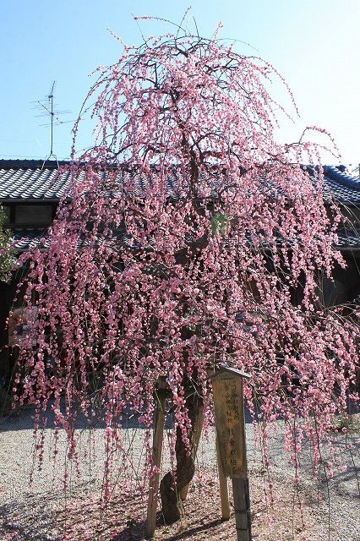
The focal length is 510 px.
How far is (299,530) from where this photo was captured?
3986 millimetres

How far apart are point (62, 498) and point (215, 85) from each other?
3.99m

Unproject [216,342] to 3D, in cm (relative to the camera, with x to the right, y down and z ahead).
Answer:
(25, 50, 355)

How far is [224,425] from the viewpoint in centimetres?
322

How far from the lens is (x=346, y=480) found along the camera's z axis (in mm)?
5113

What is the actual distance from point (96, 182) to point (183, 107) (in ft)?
2.81

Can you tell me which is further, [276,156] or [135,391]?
[276,156]

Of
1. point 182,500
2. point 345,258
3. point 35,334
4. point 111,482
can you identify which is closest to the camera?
point 35,334

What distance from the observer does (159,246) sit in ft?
12.1

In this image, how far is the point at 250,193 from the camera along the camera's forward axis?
4.00 m

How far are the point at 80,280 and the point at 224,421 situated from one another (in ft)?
4.32

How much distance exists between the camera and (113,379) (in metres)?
2.80

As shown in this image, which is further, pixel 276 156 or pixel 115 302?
pixel 276 156

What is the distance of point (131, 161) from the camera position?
3816 mm

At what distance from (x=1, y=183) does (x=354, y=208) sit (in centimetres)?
803

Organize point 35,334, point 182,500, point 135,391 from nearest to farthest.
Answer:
point 135,391 → point 35,334 → point 182,500

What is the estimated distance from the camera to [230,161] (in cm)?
357

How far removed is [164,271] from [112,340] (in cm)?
66

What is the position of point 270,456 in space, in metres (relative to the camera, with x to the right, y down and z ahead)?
(1.06, 2.18, 5.97)

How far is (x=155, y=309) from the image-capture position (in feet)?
11.5

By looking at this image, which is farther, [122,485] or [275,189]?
[122,485]

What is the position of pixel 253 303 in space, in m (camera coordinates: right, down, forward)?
(0.54, 0.24, 3.71)

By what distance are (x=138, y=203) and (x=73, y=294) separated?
1323 mm
